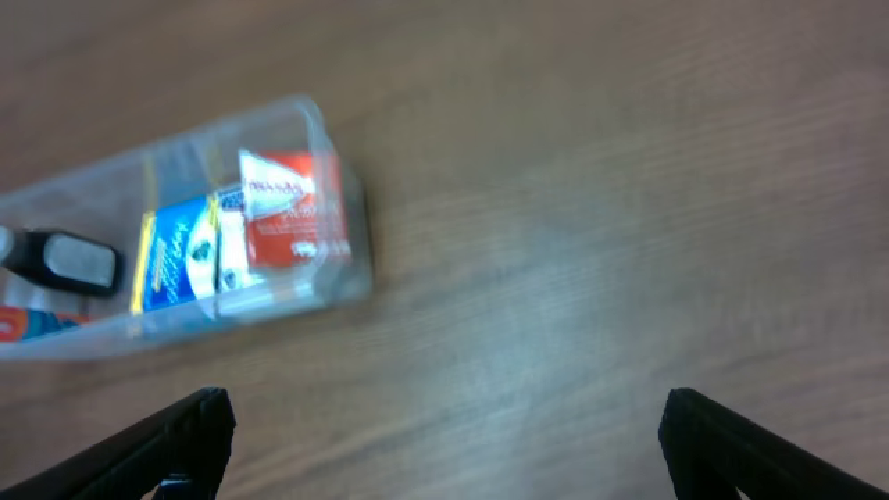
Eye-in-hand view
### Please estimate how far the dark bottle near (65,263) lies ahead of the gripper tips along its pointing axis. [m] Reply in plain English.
It's 0.272 m.

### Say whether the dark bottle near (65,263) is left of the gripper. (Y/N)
Y

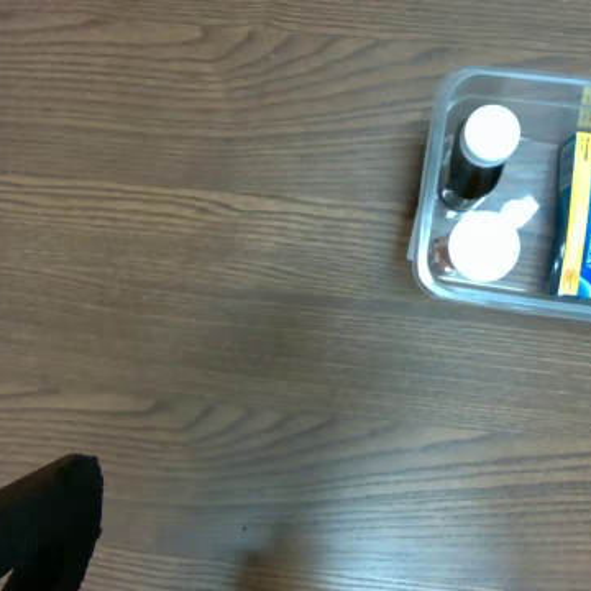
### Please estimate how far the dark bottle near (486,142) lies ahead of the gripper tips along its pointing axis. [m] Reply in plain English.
It's 0.219 m.

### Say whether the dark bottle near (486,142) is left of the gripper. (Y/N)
N

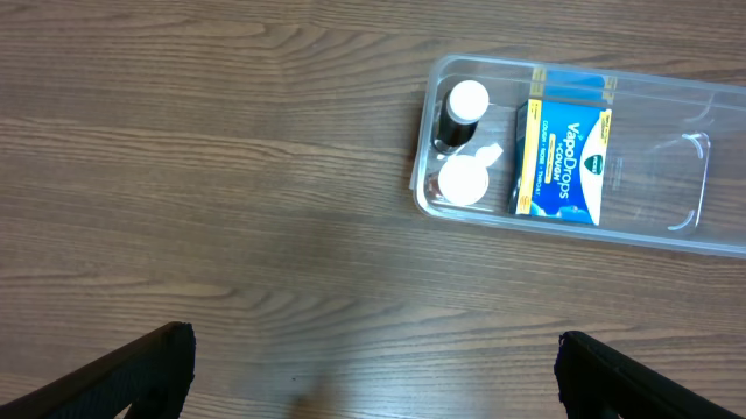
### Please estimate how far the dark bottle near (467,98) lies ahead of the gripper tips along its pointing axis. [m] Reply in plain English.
It's 0.222 m.

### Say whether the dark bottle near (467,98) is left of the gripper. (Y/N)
N

